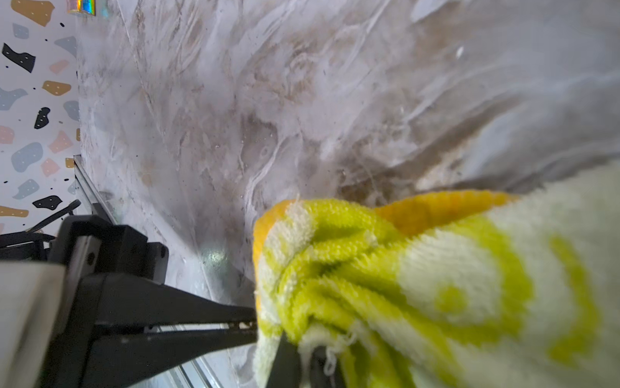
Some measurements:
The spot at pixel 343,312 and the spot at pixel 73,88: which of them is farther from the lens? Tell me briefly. The spot at pixel 73,88, I'd say.
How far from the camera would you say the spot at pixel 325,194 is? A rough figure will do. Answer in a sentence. That's 0.12 m.
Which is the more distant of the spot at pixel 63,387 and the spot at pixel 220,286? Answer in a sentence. The spot at pixel 220,286 is farther.
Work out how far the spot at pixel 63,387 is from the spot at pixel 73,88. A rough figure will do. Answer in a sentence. I get 0.63 m.
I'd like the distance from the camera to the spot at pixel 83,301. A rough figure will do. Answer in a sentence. I'd estimate 0.11 m.
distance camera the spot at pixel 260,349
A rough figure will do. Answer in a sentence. It's about 0.10 m away.
